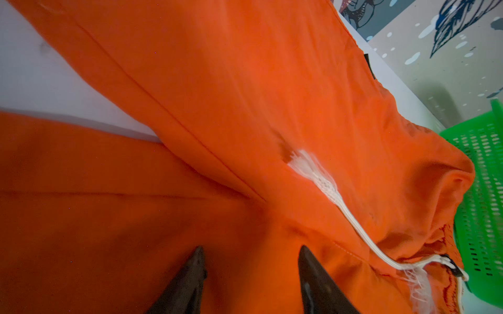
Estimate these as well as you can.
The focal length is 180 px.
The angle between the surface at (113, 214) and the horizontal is 0 degrees.
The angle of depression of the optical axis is 55 degrees.
